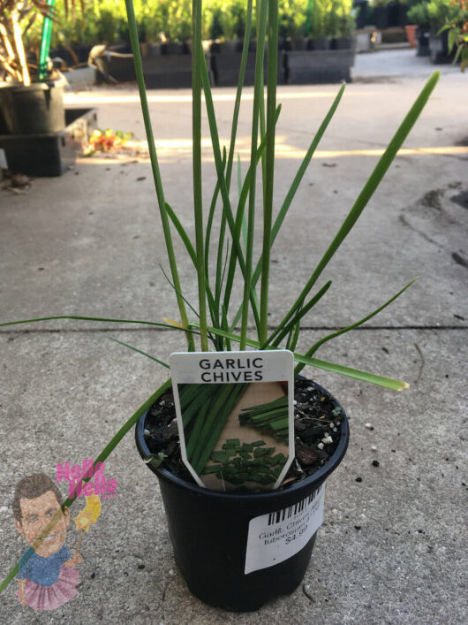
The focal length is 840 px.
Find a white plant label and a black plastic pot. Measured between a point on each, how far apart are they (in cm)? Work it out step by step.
White plant label: pixel (235, 415), depth ~ 37.9 cm
Black plastic pot: pixel (229, 533), depth ~ 38.9 cm
Offset across the image ~ 5.6 cm
Depth offset = 38.9 - 37.9 = 1.0 cm
Distance = sqrt(offset across the image**2 + depth offset**2) = sqrt(5.6**2 + 1.0**2) = 5.7 cm
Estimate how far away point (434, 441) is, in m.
0.528
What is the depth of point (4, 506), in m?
0.477
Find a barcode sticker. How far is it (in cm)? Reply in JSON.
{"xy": [283, 531], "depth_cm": 39.4}
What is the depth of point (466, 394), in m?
0.572
